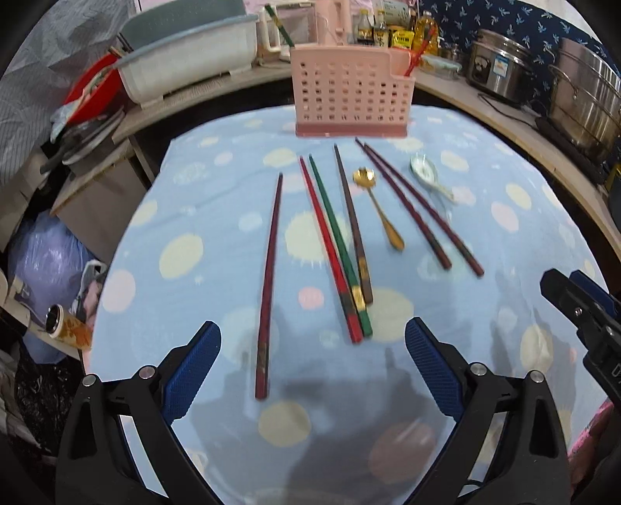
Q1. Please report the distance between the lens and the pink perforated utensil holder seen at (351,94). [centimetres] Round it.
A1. 29 cm

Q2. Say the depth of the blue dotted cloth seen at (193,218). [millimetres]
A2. 246 mm

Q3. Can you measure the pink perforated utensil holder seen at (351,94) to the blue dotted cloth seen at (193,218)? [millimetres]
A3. 269 mm

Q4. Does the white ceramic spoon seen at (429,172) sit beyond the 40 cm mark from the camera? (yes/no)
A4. No

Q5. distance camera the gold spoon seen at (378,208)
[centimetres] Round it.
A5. 24 cm

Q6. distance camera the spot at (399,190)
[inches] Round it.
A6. 10 in

